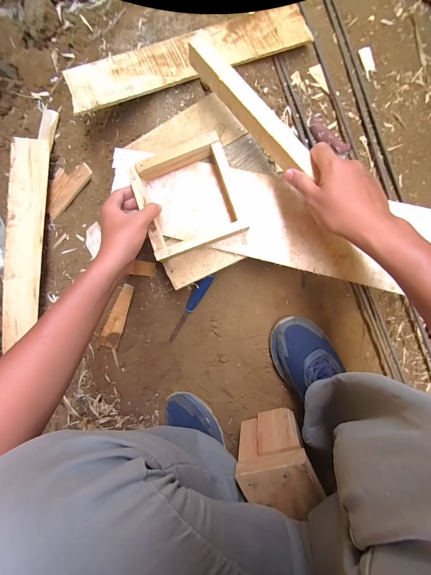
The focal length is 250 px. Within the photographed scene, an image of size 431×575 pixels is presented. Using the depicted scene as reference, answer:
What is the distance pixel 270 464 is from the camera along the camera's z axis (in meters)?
0.397

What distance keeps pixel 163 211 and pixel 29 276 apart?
39.4 cm

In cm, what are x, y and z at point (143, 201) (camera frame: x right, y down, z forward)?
(-11.2, -13.3, 39.0)

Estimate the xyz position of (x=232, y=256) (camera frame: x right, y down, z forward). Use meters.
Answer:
(0.028, -0.053, 0.425)

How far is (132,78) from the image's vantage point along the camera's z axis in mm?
463

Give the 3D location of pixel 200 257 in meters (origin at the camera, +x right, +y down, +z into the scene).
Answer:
(-0.025, -0.052, 0.434)

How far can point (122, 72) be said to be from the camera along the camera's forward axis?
1.523 ft

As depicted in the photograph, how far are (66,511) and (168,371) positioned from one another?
0.463 metres

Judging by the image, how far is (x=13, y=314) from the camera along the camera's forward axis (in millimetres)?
610

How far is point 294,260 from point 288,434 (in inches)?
11.77

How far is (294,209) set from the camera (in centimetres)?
40.1

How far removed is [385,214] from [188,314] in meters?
0.406

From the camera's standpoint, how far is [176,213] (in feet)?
1.410

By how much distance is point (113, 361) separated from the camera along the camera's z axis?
59.7 cm

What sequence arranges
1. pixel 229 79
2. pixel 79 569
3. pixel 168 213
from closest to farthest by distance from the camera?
pixel 79 569 → pixel 229 79 → pixel 168 213

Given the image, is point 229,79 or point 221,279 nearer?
point 229,79

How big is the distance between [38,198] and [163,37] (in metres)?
0.424

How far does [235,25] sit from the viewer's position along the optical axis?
495 millimetres

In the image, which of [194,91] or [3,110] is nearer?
[194,91]

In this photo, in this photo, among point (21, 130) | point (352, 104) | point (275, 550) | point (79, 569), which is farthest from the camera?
point (21, 130)

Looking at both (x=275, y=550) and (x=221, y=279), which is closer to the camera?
(x=275, y=550)

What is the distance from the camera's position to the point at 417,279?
0.829ft

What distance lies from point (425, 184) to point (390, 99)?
20.0 cm
